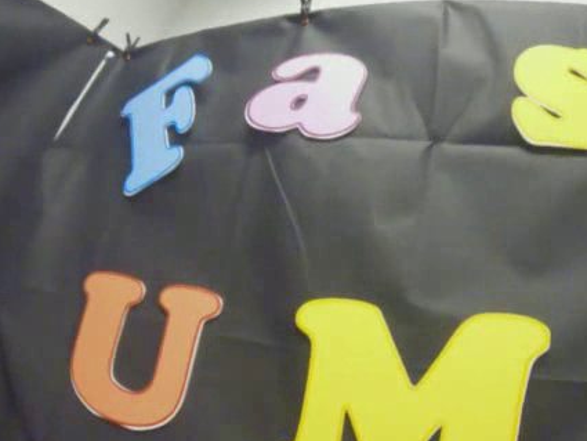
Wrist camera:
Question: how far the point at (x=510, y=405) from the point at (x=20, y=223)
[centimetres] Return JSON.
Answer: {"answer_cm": 110}

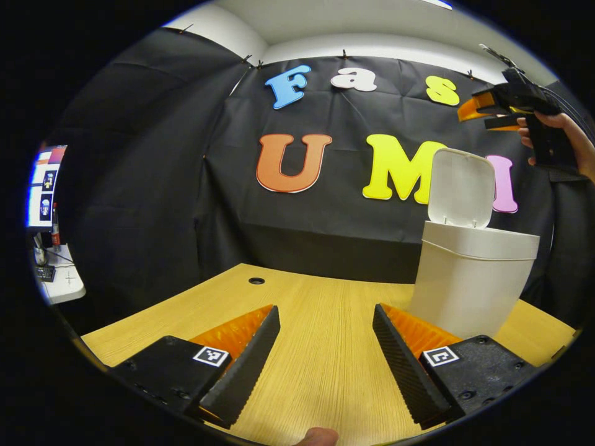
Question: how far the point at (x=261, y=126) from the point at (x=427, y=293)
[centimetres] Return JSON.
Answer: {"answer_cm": 87}

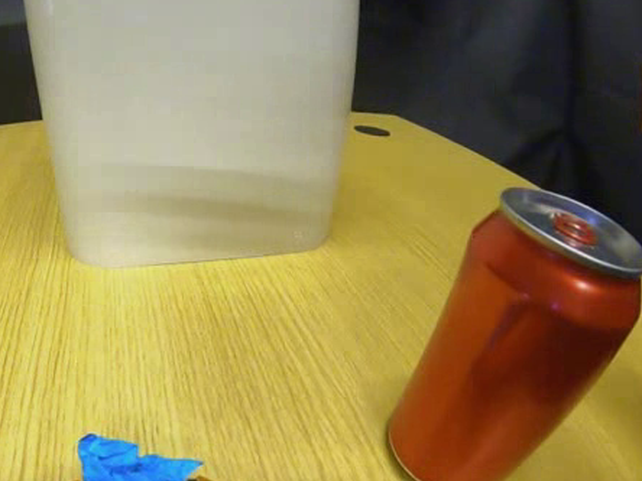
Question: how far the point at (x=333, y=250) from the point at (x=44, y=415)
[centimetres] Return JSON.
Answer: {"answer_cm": 21}

